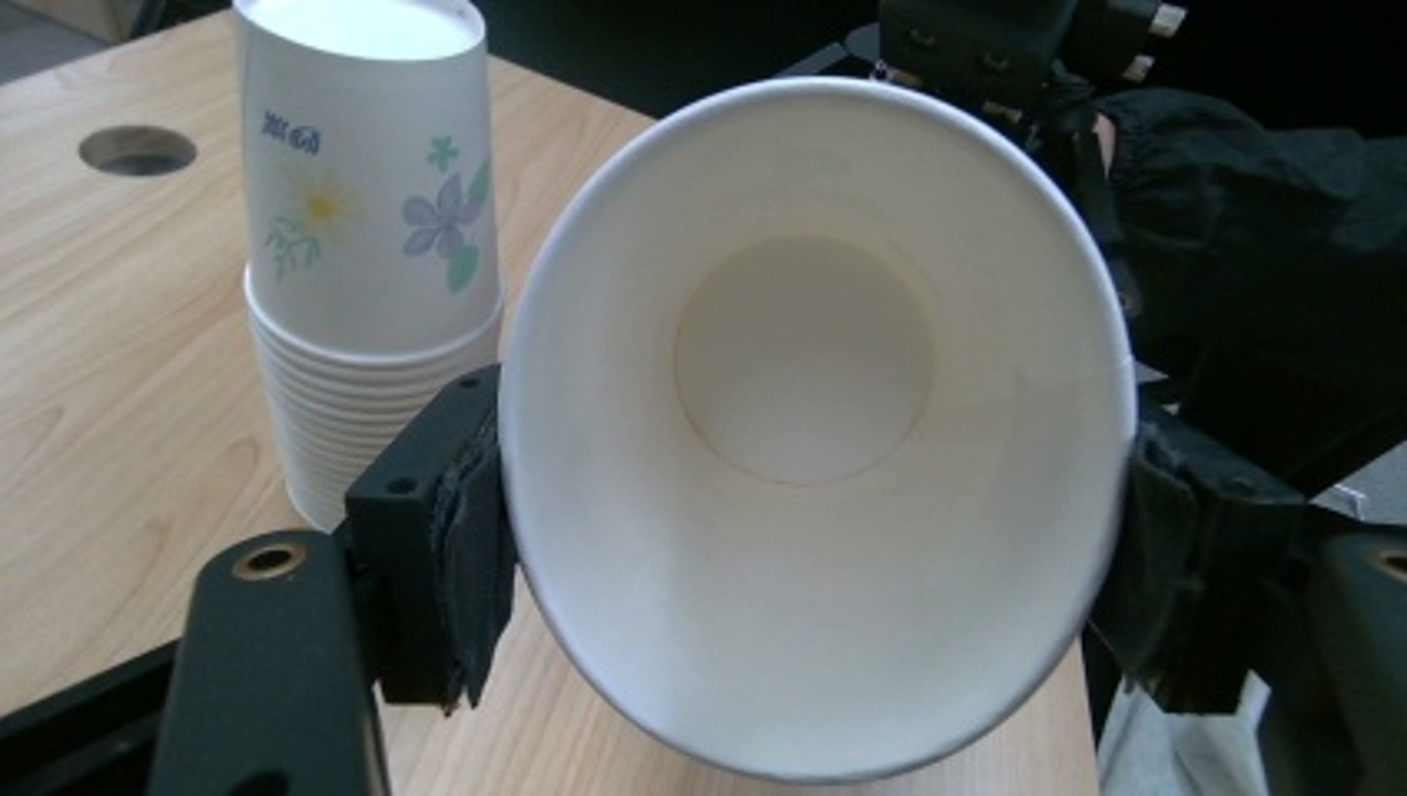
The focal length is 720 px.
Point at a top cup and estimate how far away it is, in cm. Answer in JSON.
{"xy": [363, 74], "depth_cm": 15.1}
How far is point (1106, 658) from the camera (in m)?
0.340
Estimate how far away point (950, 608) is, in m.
0.090
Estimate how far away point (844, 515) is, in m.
0.116
